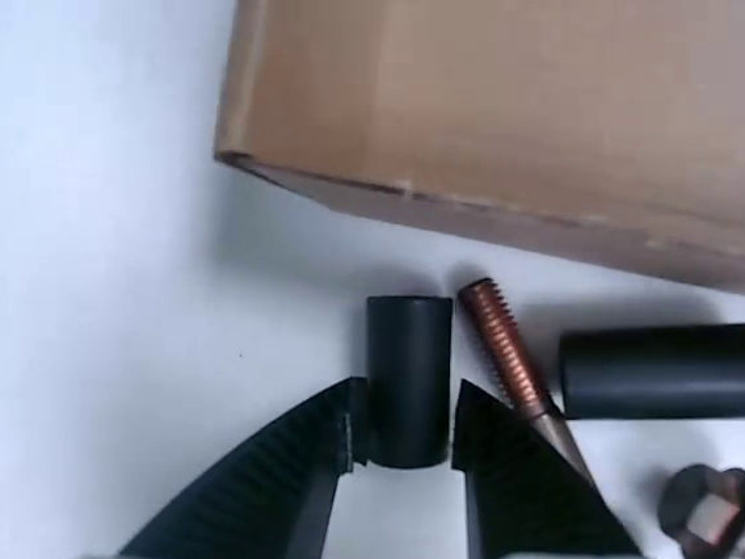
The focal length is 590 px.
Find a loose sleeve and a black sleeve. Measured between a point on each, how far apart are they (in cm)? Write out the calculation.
Loose sleeve: pixel (663, 373), depth ≈ 11.8 cm
Black sleeve: pixel (408, 375), depth ≈ 13.1 cm
Difference in the image plane ≈ 5.0 cm
Depth difference = 13.1 - 11.8 = 1.3 cm
Distance = √(difference in the image plane² + depth difference²) = √(5.0² + 1.3²) = 5.2 cm
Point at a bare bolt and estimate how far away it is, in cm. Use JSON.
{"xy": [508, 361], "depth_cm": 13.2}
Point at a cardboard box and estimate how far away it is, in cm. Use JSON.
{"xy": [497, 131], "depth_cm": 13.8}
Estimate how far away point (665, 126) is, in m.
0.131
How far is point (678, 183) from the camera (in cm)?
13.1
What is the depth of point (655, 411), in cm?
12.1
